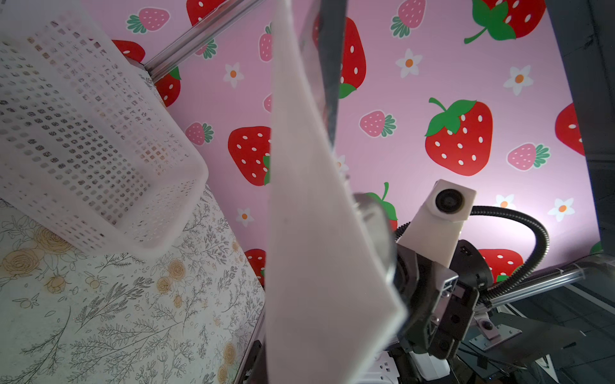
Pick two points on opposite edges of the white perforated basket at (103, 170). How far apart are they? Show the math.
Real size: about 32.5 cm
Edge pixels: (104, 33), (104, 253)
Size in the image = 253 - 33 = 220 px
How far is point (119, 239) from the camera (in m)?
0.245
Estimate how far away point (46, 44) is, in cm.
32.3
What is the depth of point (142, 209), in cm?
39.6
